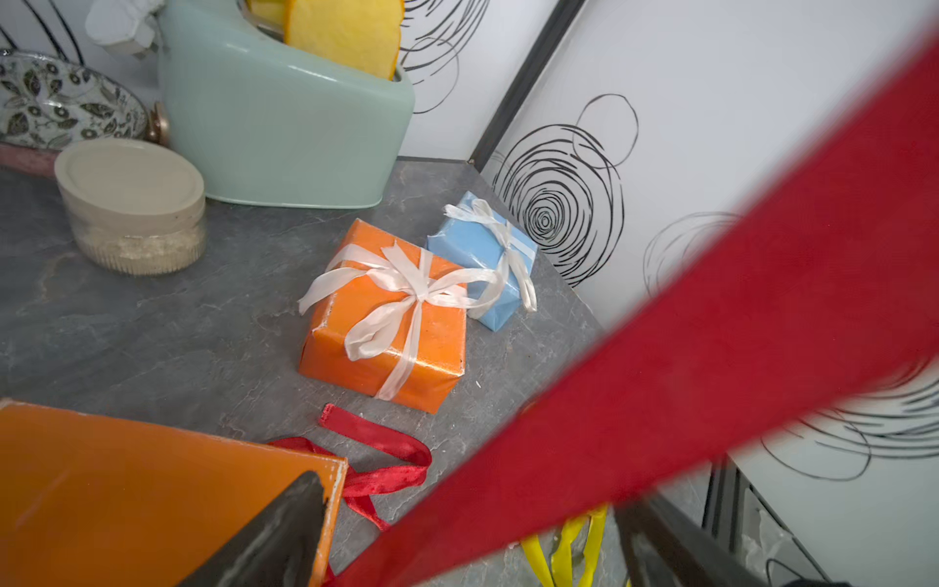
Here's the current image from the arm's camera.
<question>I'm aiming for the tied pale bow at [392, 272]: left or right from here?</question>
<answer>Left</answer>
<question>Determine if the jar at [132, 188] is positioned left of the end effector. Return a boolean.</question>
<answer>True</answer>
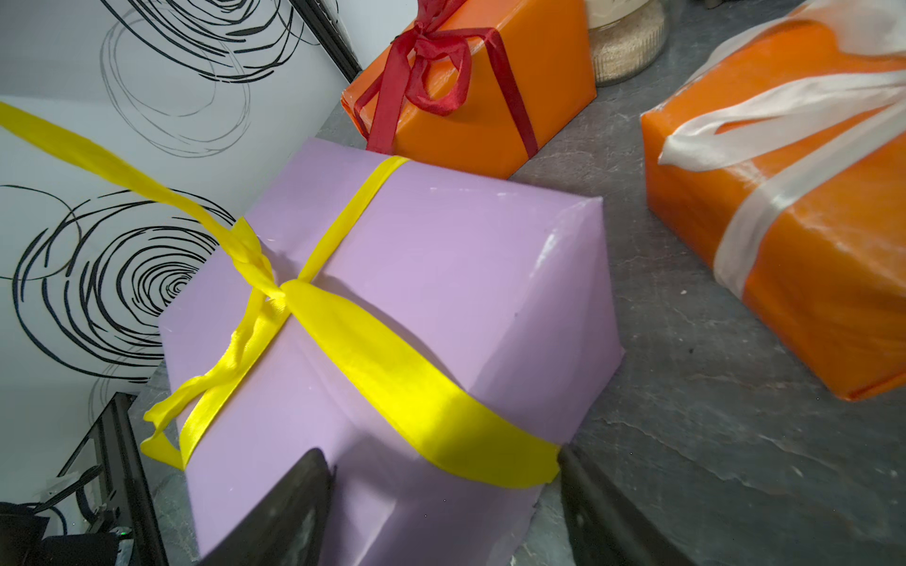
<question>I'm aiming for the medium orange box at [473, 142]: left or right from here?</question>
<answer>Right</answer>
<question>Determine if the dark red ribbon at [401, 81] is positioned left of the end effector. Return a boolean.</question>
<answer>True</answer>
